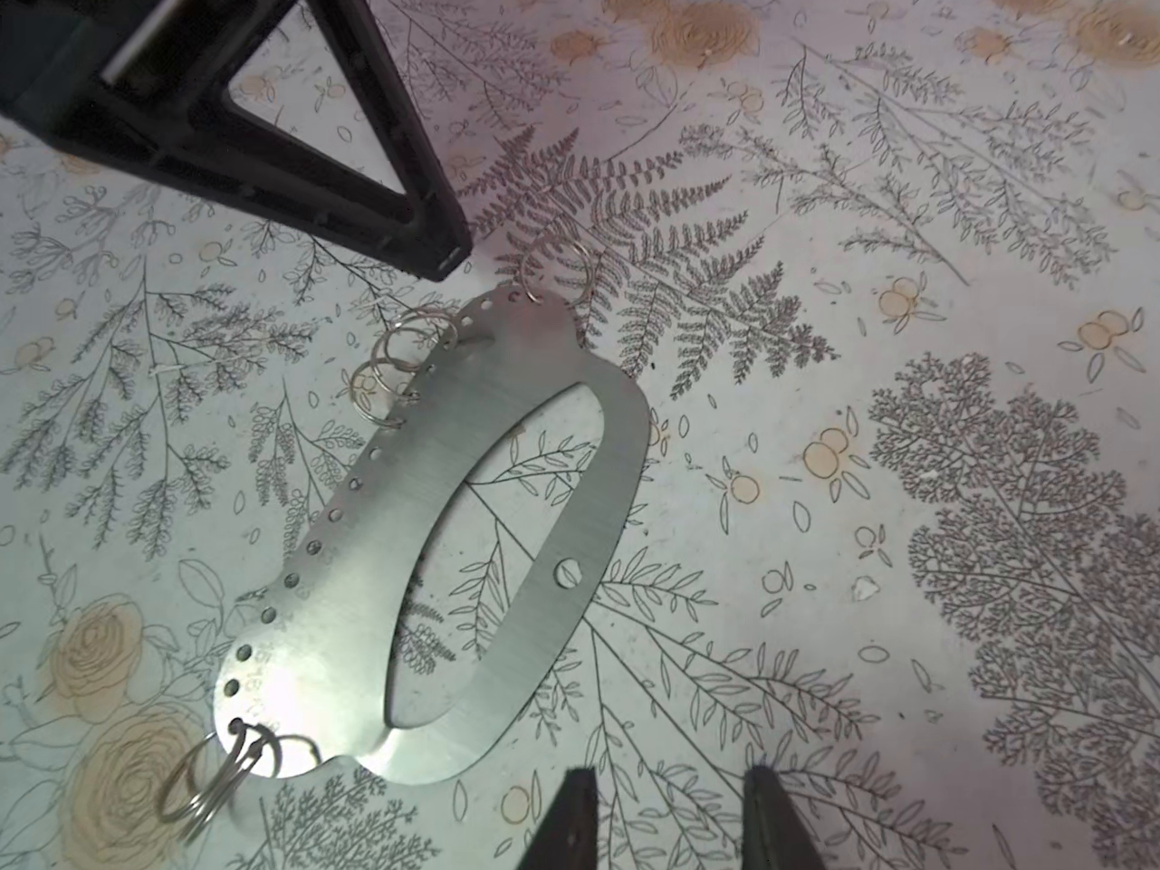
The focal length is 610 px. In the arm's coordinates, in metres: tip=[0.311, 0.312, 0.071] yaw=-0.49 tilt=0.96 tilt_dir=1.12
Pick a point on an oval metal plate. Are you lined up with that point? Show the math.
Oval metal plate: pixel (414, 533)
Where the gripper would land if it went straight down: (676, 806)
Offset right in the image ≈ -0.076 m
Offset up in the image ≈ 0.067 m
Image right, in the arm's axes = (cos(yaw), sin(yaw)) = (cos(-0.49), sin(-0.49)) = (0.882, -0.471)
Image up, in the arm's axes = (-sin(yaw), cos(yaw)) = (0.471, 0.882)
Move = offset right × image right + offset up × image up = -0.076 × (0.882, -0.471) + 0.067 × (0.471, 0.882) = (-0.035, 0.095) m
Target = tip + move = (0.311, 0.312) + (-0.035, 0.095) = (0.276, 0.407) m
Distance to move = √((-0.035)² + 0.095²) = 0.101 m
Lined up (within 0.02 m)? 0.101 ≥ 0.02, so no
